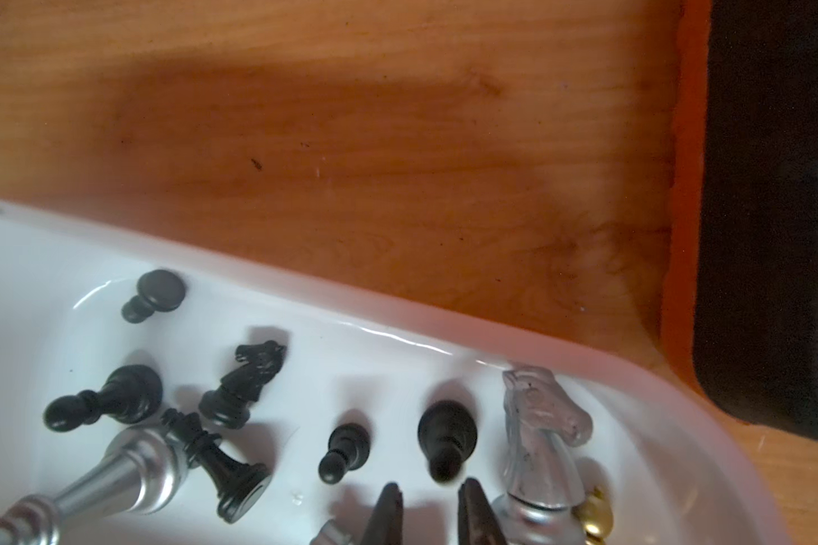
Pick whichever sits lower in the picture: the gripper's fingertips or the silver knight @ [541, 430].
the gripper's fingertips
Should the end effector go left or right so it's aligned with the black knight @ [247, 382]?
left
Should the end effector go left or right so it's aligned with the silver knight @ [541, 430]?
right
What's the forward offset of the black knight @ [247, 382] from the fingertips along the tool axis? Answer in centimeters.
4.6
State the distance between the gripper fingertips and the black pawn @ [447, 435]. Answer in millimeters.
30
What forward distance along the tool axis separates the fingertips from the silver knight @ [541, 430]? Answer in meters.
0.024
